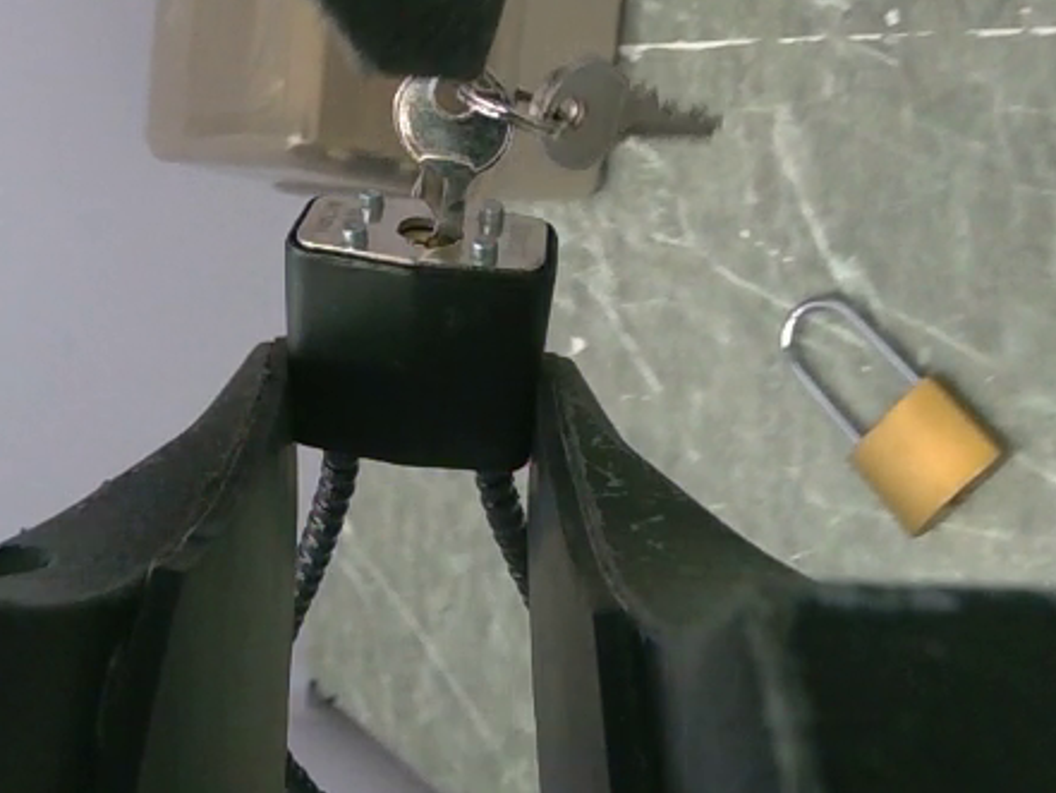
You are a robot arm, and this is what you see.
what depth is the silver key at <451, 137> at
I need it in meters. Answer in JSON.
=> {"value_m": 0.124}
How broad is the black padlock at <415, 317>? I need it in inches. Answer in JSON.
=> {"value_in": 1.3}
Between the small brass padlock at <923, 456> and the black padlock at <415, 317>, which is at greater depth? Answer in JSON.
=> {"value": "small brass padlock"}
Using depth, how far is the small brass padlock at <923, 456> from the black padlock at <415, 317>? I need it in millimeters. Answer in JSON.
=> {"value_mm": 381}
